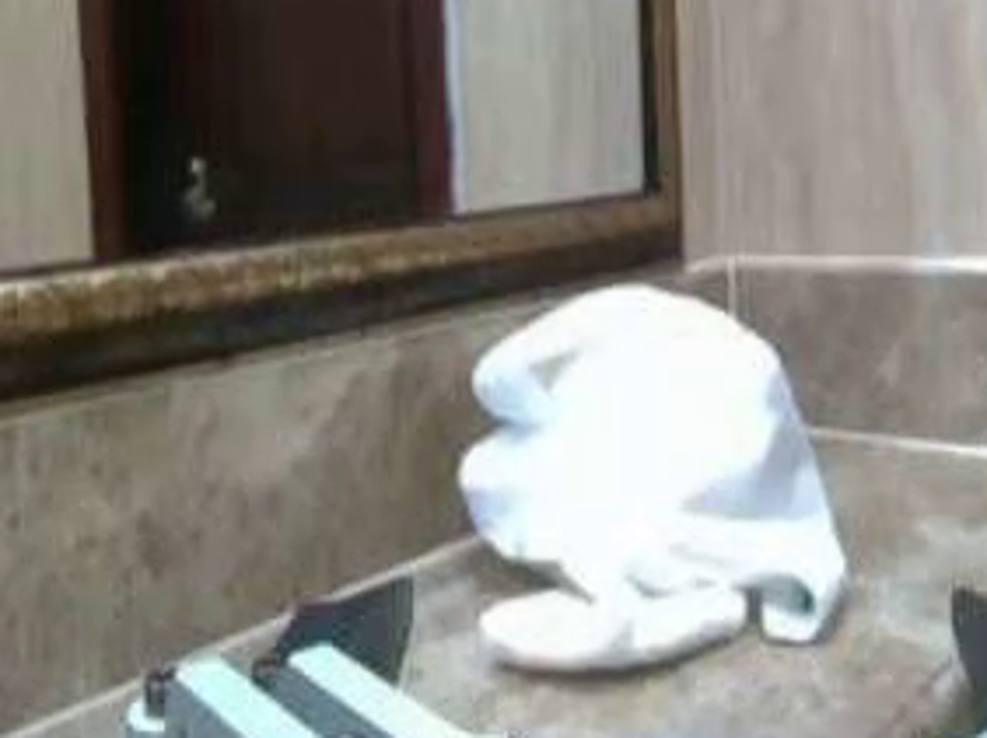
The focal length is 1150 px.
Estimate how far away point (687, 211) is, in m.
1.036
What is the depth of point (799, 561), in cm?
65.8
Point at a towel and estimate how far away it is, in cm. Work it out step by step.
Pixel: (652, 473)
Edges: (467, 502), (810, 448)
Size in the image = √((810 − 467)² + (502 − 448)²) = 347 px
Actual size ≈ 21.9 cm
Distance = focal length × actual size ÷ size in the image = 1150 × 21.9 ÷ 347 = 72.6 cm
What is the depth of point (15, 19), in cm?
176.7
